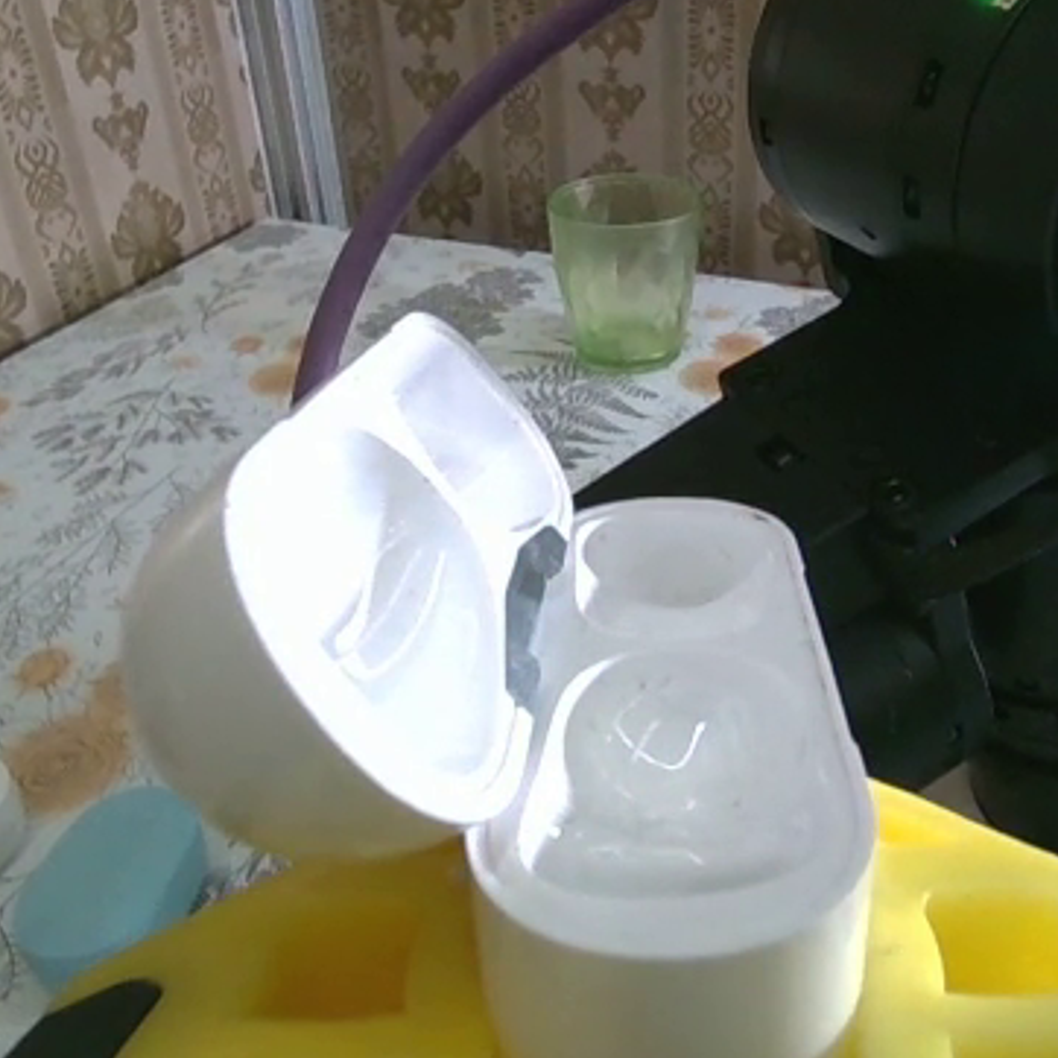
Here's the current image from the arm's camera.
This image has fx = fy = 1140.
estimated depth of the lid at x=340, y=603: 6 cm
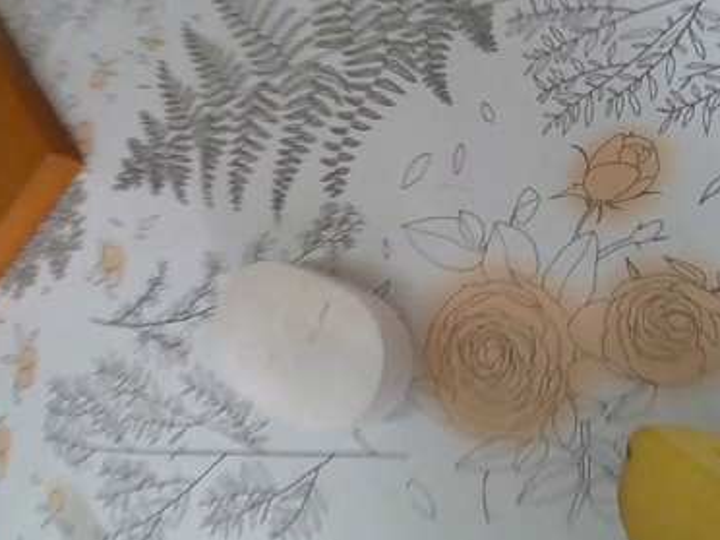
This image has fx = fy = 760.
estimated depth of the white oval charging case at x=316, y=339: 20 cm
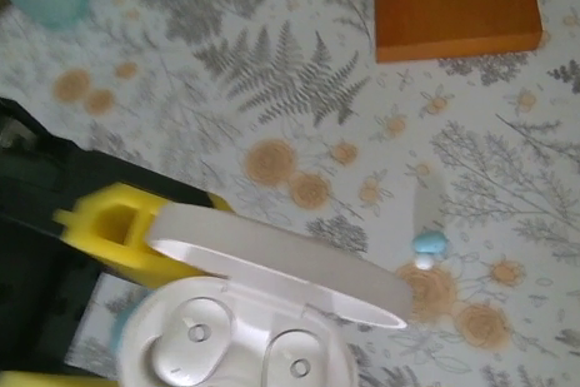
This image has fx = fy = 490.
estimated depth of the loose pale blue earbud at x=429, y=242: 32 cm
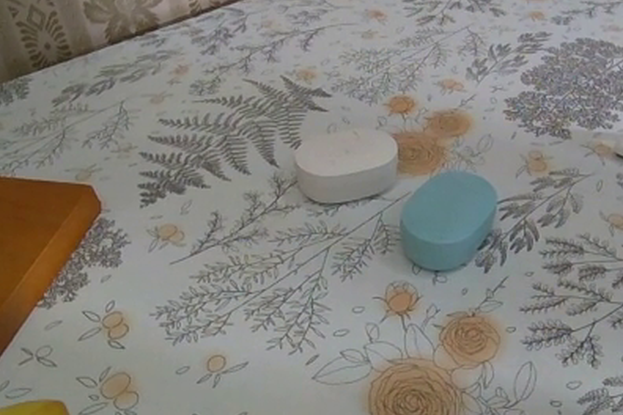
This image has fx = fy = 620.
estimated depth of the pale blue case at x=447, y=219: 31 cm
